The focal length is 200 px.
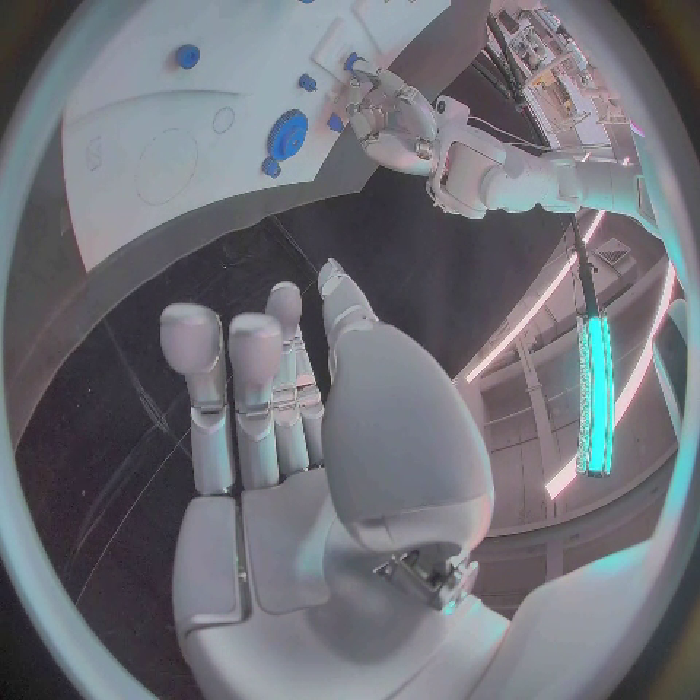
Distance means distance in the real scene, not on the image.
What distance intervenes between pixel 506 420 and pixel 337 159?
3.09 meters

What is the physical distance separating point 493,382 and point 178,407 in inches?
125.15

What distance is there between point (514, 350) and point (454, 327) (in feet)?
6.59

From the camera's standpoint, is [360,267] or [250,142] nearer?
[250,142]

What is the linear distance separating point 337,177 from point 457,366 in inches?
46.22

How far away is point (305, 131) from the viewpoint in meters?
0.19

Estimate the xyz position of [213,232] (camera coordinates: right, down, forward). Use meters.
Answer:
(-0.188, -0.136, 0.230)

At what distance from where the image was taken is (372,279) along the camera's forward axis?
1026 millimetres

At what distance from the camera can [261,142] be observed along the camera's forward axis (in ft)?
0.57

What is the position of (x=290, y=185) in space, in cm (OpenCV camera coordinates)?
(-9.7, -24.4, 31.1)

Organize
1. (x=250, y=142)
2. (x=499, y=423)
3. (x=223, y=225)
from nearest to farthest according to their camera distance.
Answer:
(x=250, y=142) → (x=223, y=225) → (x=499, y=423)

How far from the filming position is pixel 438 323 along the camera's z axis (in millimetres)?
1079

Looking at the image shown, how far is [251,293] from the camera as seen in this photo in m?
0.80

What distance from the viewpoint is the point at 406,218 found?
85.7 centimetres

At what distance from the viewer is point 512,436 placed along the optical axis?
1981mm

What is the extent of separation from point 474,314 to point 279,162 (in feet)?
3.87

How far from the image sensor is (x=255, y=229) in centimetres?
84.2

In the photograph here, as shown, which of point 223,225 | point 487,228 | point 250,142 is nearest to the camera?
point 250,142

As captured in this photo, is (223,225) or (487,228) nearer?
(223,225)

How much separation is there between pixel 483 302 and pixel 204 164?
1.28m

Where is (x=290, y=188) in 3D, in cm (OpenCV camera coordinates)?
(-9.9, -24.5, 31.9)

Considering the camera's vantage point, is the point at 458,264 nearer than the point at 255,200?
No

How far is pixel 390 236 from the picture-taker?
913 millimetres
